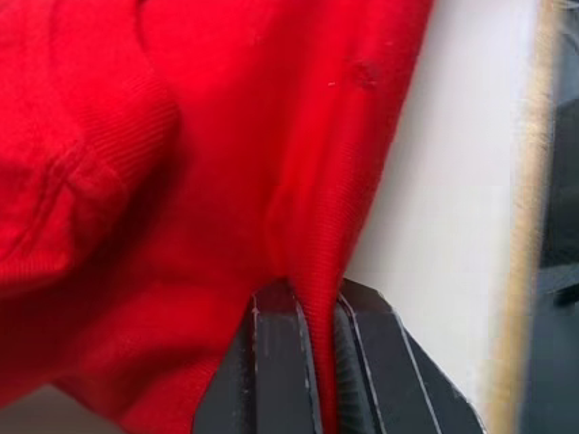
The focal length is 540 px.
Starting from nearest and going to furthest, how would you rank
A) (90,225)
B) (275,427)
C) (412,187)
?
(275,427) → (90,225) → (412,187)

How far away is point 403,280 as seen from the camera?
113 millimetres

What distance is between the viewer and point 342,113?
3.82 inches

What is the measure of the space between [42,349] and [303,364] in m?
0.05

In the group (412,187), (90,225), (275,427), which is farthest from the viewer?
(412,187)

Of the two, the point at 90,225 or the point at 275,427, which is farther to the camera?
the point at 90,225

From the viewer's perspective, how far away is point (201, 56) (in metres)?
0.11

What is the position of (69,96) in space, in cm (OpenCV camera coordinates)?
(-3.9, -2.1, 9.2)

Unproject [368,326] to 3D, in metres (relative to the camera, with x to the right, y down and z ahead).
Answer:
(0.011, 0.015, 0.072)

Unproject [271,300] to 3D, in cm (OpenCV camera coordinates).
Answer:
(-0.3, 1.3, 8.0)

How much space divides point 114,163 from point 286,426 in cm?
5.1

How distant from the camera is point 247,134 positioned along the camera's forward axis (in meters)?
0.11

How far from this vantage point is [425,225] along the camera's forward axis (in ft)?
0.39

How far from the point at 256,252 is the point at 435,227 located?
0.139ft

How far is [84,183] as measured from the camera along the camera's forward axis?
3.25 inches

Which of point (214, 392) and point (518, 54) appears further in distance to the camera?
point (518, 54)

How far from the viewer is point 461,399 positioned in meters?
0.07

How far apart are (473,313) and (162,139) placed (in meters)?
0.07

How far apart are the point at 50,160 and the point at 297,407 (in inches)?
2.09

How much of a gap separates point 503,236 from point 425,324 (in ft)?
0.09

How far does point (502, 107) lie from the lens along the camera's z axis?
13.9 centimetres

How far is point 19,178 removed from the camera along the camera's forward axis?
79 millimetres

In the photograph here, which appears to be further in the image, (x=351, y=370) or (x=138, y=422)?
(x=138, y=422)
